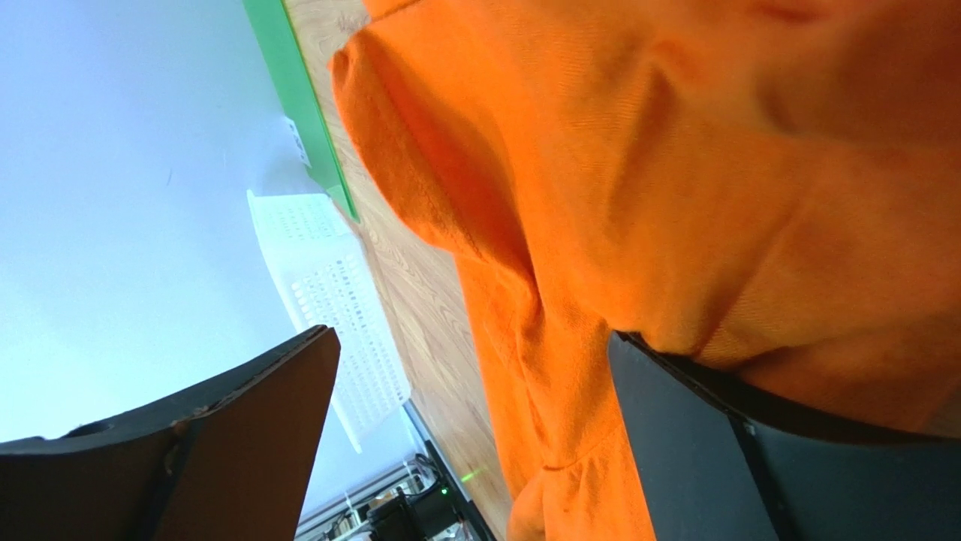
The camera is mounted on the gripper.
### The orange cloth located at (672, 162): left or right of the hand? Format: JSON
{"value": "right"}

